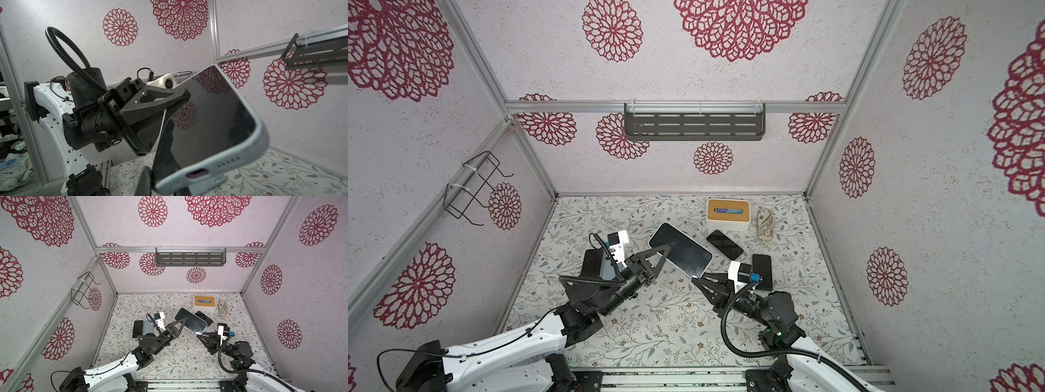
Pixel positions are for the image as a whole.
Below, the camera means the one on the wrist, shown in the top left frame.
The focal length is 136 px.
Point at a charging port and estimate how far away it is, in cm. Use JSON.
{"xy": [198, 173], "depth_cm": 7.3}
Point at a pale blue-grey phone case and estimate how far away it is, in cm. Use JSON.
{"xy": [235, 157], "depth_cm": 6.6}
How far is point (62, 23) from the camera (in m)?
0.60
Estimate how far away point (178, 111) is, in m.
0.14
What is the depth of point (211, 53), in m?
0.87
